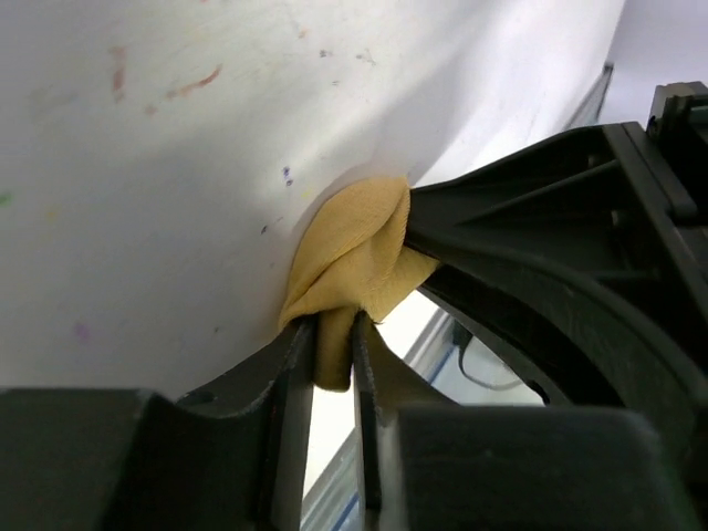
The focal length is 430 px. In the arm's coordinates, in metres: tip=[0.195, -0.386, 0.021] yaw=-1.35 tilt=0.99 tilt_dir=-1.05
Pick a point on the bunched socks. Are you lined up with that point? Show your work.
Bunched socks: at (349, 254)
Where the gripper would land, going straight down: (306, 305)
Gap right in the picture ≈ 0.001 m
Gap up in the picture ≈ 0.028 m
Picture right, in the arm's axes = (cos(yaw), sin(yaw)) = (cos(-1.35), sin(-1.35)) = (0.219, -0.976)
Picture up, in the arm's axes = (-sin(yaw), cos(yaw)) = (0.976, 0.219)
Move = gap right × picture right + gap up × picture up = 0.001 × (0.219, -0.976) + 0.028 × (0.976, 0.219) = (0.028, 0.005) m
Goal = tip + move = (0.195, -0.386) + (0.028, 0.005) = (0.223, -0.381) m
Length of the move = √(0.028² + 0.005²) = 0.028 m
Lined up (within 0.02 m)? 0.028 ≥ 0.02, so no
